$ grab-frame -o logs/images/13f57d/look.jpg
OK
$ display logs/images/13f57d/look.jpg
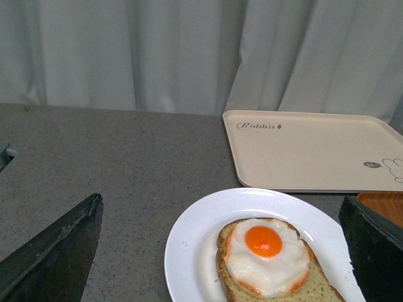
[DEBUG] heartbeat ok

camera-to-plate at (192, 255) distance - 31.9 centimetres
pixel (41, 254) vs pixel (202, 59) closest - Pixel (41, 254)
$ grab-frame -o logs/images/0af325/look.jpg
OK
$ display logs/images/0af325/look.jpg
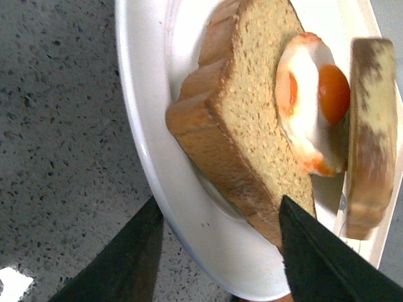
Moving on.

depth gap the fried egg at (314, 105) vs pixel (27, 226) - 3.6 centimetres
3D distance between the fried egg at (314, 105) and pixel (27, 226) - 14.2 centimetres
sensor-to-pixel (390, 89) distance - 14.5 centimetres
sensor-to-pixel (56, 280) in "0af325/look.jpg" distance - 11.8 centimetres
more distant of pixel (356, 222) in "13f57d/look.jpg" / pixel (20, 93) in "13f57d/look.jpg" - Pixel (20, 93) in "13f57d/look.jpg"
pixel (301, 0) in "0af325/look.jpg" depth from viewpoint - 20.4 centimetres
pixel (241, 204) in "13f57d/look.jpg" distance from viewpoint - 38.5 centimetres
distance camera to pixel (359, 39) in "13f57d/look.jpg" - 58.5 centimetres
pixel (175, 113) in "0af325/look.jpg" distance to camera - 9.5 centimetres
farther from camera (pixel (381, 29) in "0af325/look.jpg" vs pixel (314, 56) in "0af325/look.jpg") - Pixel (381, 29) in "0af325/look.jpg"
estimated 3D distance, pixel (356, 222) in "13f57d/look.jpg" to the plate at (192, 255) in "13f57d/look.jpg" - 25.5 centimetres
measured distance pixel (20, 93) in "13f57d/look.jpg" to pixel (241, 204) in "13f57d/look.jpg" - 55.5 centimetres
